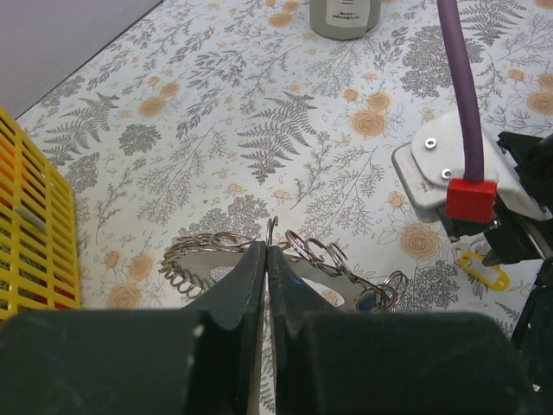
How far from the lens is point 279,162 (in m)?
0.43

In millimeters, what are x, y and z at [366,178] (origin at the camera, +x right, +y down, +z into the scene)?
(116, -38, 405)

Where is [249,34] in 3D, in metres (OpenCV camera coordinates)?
(-0.034, -0.293, 0.560)

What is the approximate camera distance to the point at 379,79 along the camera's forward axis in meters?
0.48

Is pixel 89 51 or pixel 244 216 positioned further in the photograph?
pixel 89 51

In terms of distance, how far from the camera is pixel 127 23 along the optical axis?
0.63 m

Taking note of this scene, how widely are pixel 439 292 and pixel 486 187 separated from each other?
0.720ft

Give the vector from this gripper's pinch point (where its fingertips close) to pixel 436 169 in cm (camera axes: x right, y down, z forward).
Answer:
(8.6, -3.9, 2.1)

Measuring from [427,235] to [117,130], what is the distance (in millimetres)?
438

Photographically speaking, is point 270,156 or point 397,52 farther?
point 397,52

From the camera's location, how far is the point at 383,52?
502 millimetres

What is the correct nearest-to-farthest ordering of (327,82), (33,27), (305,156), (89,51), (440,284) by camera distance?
(440,284)
(305,156)
(327,82)
(33,27)
(89,51)

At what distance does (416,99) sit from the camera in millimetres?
452

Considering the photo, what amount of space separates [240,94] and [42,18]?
341 millimetres

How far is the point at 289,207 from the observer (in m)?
0.40

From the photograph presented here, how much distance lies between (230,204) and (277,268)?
0.30 m

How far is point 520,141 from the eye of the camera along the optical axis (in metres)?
0.21

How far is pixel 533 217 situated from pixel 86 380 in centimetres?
21.4

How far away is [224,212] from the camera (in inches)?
16.00

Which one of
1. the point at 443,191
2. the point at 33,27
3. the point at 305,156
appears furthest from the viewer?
the point at 33,27

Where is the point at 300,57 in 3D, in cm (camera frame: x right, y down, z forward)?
(4.7, -23.5, 51.8)

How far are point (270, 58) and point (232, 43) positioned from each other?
0.08m

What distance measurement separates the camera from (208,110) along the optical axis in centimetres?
48.9

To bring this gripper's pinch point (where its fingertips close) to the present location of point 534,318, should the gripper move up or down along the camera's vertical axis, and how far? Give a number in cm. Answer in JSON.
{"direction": "down", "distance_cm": 8.3}

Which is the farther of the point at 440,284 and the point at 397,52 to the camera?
the point at 397,52

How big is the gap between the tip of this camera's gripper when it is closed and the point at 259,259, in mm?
24

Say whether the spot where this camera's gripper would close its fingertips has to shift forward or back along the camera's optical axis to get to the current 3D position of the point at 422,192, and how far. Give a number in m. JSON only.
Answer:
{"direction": "forward", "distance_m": 0.023}
